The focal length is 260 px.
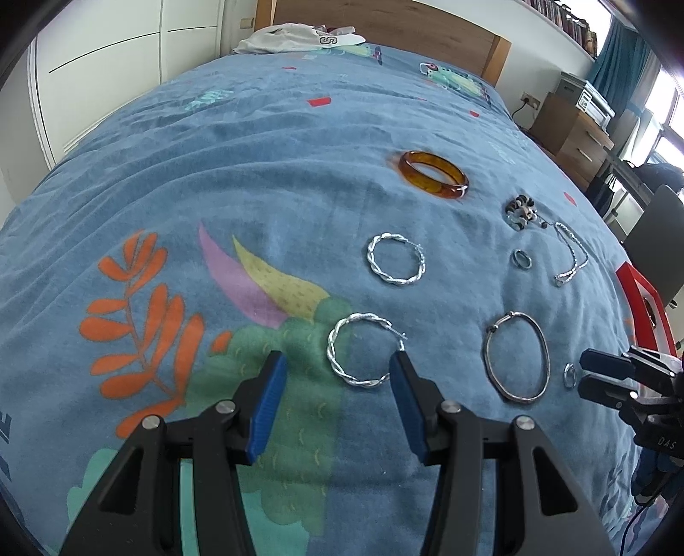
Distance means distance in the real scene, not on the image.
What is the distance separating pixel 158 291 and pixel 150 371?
1.85 inches

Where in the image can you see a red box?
(640,294)

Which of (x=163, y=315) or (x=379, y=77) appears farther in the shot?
(x=379, y=77)

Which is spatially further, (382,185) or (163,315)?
(382,185)

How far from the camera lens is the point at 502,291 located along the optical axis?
0.172 metres

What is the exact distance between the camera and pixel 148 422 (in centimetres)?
6.0

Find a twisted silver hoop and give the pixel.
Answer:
(331,350)

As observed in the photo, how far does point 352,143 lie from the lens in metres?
0.238

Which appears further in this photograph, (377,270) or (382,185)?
(382,185)

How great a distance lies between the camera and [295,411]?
0.110 m

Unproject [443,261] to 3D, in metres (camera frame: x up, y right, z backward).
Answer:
(0.019, 0.073, -0.173)

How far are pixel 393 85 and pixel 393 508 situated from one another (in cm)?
78.3

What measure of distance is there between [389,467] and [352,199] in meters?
0.172

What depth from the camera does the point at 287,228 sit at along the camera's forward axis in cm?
16.2

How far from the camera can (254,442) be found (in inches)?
2.67

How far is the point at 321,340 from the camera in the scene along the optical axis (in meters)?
0.130

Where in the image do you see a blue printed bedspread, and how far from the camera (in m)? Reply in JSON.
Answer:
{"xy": [265, 179], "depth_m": 0.181}

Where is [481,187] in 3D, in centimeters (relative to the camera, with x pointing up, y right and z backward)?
(11.3, 16.0, -24.6)

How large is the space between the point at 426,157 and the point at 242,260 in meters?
0.225

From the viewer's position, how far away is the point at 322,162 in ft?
0.656
